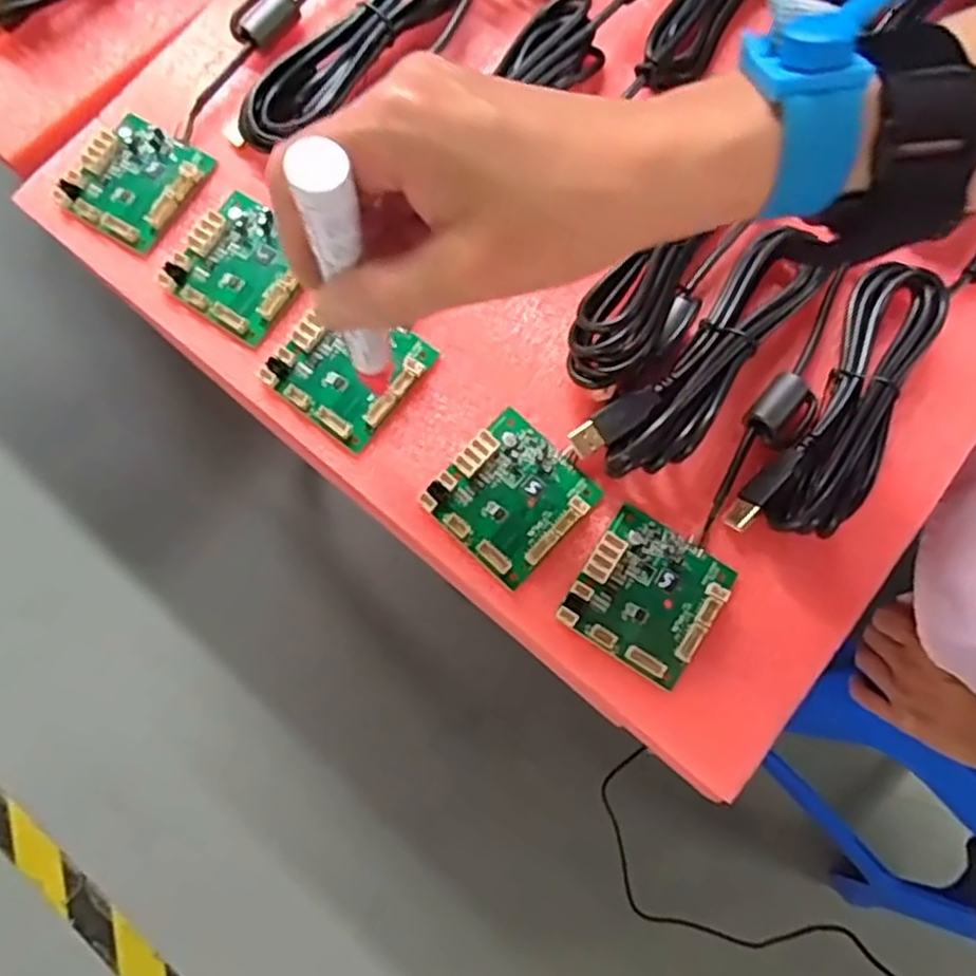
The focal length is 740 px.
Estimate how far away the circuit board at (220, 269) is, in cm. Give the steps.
Endpoints: (267, 208), (195, 311)
Actual size ≈ 5.8 cm
Size in the image = √((267 − 195)² + (311 − 208)²) = 126 px
Depth = focal length × actual size / size in the image = 740 × 5.8 / 126 = 34.1 cm
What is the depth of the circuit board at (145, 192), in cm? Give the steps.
Endpoints: (168, 135), (94, 228)
Actual size ≈ 5.7 cm
Size in the image = √((168 − 94)² + (228 − 135)²) = 119 px
Depth = focal length × actual size / size in the image = 740 × 5.7 / 119 = 35.4 cm
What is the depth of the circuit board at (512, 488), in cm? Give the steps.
Endpoints: (555, 447), (463, 545)
Actual size ≈ 5.8 cm
Size in the image = √((555 − 463)² + (545 − 447)²) = 134 px
Depth = focal length × actual size / size in the image = 740 × 5.8 / 134 = 32.0 cm
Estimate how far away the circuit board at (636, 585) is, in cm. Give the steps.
Endpoints: (587, 558), (707, 634)
Actual size ≈ 6.0 cm
Size in the image = √((707 − 587)² + (634 − 558)²) = 142 px
Depth = focal length × actual size / size in the image = 740 × 6.0 / 142 = 31.3 cm
